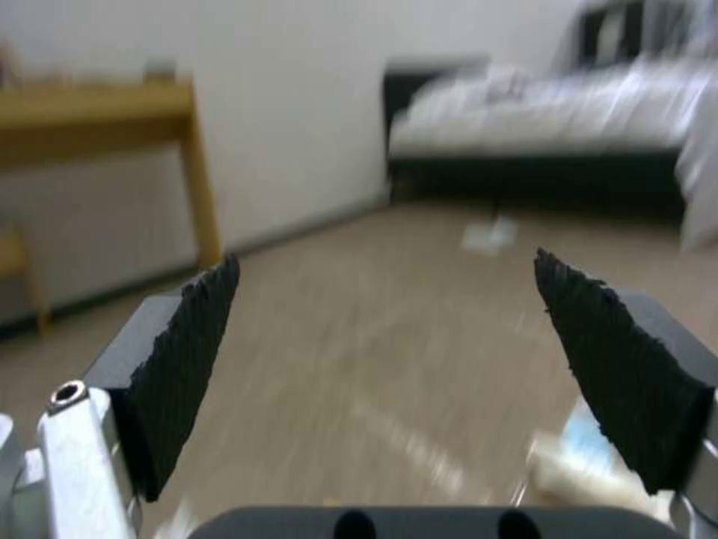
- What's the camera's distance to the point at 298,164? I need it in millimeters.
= 2563
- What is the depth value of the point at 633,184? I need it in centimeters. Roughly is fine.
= 176
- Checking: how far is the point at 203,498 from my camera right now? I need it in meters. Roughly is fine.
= 0.79
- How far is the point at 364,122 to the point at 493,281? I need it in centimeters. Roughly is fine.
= 168
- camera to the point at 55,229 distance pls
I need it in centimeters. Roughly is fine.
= 181
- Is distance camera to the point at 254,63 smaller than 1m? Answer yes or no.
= No
